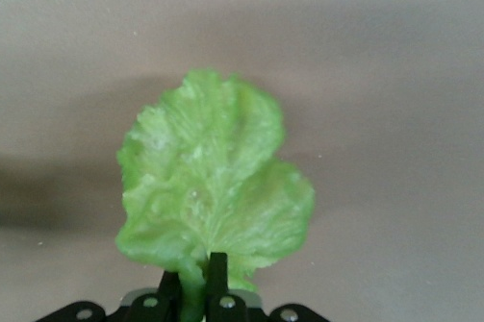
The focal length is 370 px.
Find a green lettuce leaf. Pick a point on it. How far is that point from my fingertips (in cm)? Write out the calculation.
Where the fingertips would meet: pixel (199, 275), depth ~ 16.4 cm
Green lettuce leaf: pixel (208, 186), depth ~ 14.9 cm
Ahead = object depth - fingertip depth = 14.9 - 16.4 = -1.5 cm
Right of the fingertips ~ 0.4 cm
Down from the fingertips ~ -4.1 cm
Total distance = sqrt(ahead**2 + right**2 + down**2) = sqrt((-1.5)**2 + 0.4**2 + (-4.1)**2) = 4.4 cm
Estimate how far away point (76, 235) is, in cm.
22.6
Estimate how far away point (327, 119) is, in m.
0.21
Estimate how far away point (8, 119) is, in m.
0.20
